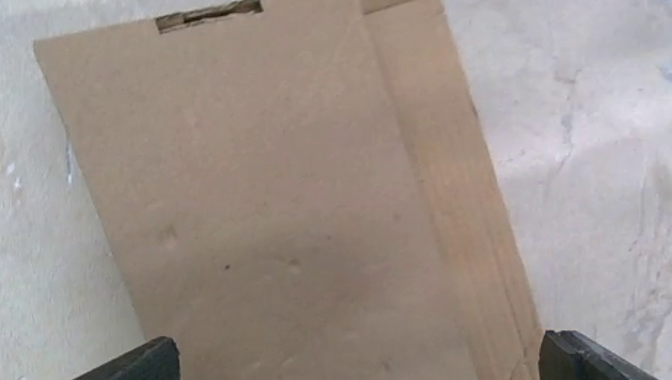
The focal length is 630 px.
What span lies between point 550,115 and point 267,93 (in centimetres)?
14.9

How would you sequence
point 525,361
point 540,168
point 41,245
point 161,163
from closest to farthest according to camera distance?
point 161,163 < point 41,245 < point 525,361 < point 540,168

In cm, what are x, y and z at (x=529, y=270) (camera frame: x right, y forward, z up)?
(8.6, 27.0, -3.6)

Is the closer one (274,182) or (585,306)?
(274,182)

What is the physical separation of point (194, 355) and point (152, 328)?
1.4 cm

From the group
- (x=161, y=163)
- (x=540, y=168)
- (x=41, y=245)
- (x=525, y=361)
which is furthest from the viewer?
(x=540, y=168)

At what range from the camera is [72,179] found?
21.7 cm

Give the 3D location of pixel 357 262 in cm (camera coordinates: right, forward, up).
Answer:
(0.7, 19.0, -2.2)

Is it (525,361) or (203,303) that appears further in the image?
(525,361)

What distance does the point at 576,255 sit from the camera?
0.279m

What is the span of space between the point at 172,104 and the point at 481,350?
5.88 inches

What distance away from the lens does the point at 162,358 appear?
133mm

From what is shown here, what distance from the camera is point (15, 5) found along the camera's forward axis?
0.710 feet

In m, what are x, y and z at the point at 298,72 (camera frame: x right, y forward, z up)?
(-0.011, 0.189, 0.034)

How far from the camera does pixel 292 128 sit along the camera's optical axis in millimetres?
187

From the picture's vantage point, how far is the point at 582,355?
0.383ft

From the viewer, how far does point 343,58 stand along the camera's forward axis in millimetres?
194

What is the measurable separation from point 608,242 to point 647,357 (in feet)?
0.204

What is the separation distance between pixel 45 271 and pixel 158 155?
0.228 ft

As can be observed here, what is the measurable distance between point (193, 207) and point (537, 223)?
6.32 inches

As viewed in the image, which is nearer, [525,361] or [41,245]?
[41,245]

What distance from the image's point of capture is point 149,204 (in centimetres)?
17.4

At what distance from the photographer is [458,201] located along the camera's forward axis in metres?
0.252
